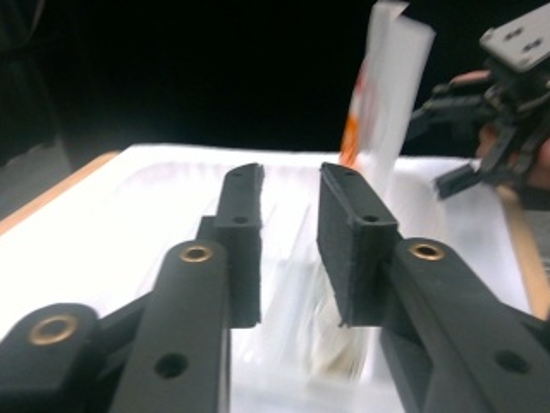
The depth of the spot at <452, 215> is 0.381 meters.
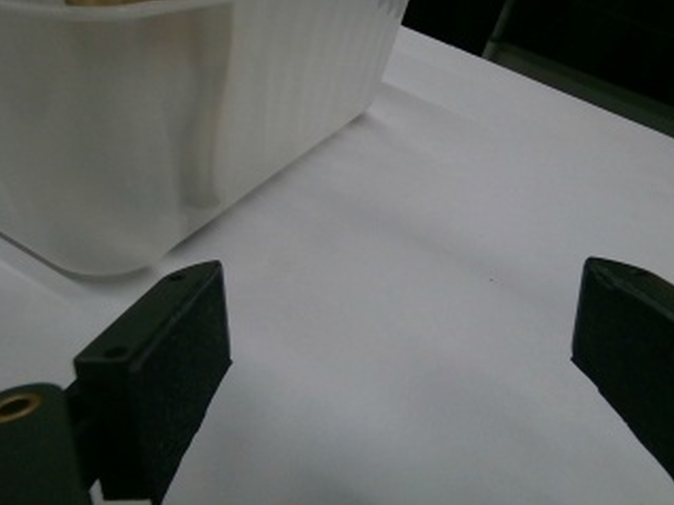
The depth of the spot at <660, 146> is 0.379 meters.
